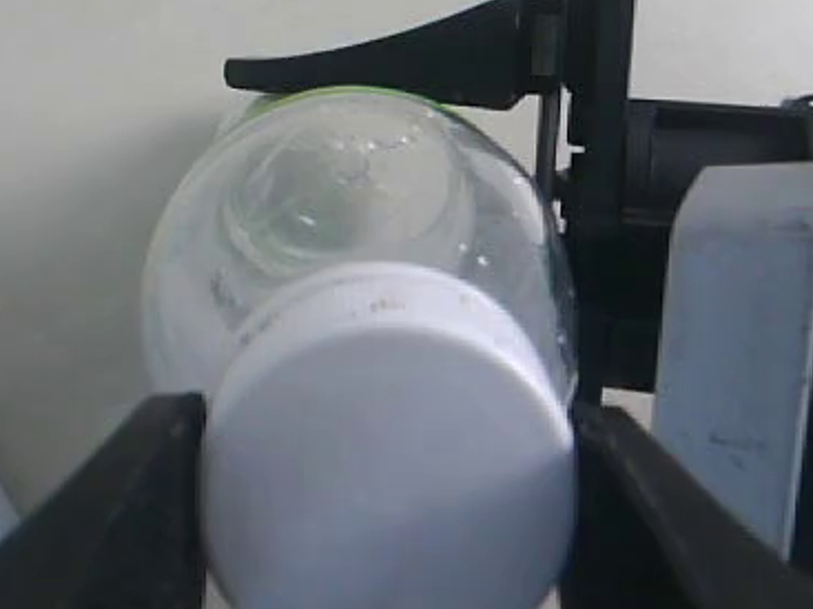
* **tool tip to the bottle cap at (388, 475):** 0.019 meters
